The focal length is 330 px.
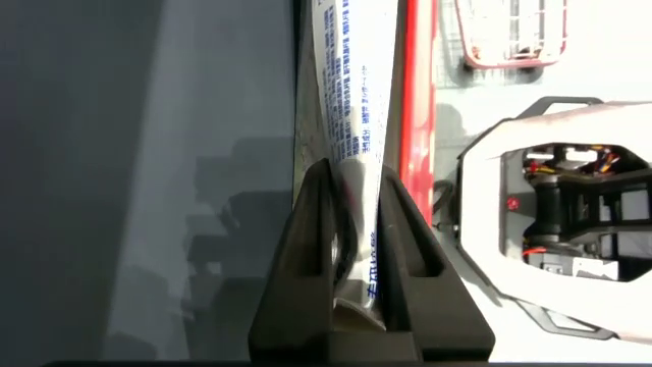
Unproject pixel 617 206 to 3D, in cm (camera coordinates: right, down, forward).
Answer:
(64.0, 3.5, 72.5)

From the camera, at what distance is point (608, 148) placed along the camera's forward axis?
79.8 centimetres

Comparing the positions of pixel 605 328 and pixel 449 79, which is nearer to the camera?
pixel 605 328

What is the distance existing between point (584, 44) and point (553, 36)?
0.323ft

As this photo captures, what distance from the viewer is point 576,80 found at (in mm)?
1018

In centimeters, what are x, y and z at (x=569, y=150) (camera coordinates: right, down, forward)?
(60.7, -9.9, 82.1)

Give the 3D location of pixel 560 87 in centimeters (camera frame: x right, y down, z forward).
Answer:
(72.7, -31.6, 102.0)

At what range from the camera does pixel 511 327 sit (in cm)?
92.2

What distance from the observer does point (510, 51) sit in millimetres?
1038

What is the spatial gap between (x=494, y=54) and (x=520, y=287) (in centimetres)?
71.1

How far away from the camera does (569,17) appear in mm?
1030

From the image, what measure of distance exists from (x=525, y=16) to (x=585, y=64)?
233 mm

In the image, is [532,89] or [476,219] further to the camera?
[532,89]

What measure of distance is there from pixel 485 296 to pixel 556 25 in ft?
2.765

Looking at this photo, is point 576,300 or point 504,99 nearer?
point 576,300

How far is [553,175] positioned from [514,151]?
104 mm

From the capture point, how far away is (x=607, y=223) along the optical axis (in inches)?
25.53

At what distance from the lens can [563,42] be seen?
39.72 inches

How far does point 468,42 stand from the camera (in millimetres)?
1036

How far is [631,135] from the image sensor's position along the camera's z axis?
77.6 cm

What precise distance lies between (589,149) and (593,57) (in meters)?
0.405
